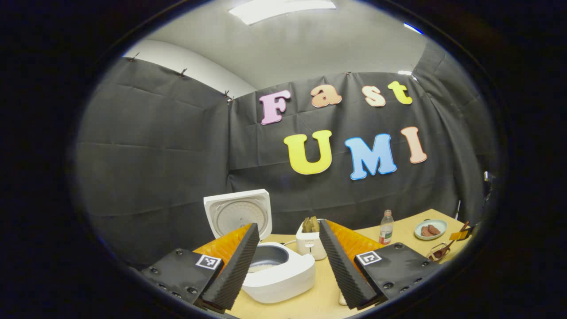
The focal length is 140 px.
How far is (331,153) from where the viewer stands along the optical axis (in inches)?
36.26

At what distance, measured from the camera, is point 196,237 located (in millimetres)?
693

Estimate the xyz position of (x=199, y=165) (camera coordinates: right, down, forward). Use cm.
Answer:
(-62.2, 3.1, 91.3)

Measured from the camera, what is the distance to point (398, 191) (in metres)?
0.722

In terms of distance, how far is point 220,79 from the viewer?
202.7 centimetres

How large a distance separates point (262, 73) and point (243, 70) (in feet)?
1.389

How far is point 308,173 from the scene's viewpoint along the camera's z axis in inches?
37.12

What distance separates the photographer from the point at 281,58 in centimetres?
197.3

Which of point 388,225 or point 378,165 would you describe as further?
point 378,165

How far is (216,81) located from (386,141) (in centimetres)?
264.8

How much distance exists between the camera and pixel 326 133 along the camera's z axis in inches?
37.01

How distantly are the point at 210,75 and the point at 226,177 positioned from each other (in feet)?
6.945

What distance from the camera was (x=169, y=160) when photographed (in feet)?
2.243

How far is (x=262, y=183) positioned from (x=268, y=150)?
0.288 m

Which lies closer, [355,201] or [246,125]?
[355,201]

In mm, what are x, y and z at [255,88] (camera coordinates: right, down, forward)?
(-703, -2037, 3009)

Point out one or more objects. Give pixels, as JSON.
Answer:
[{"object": "white rice cooker", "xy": [279, 270]}]

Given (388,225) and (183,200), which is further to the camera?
(183,200)
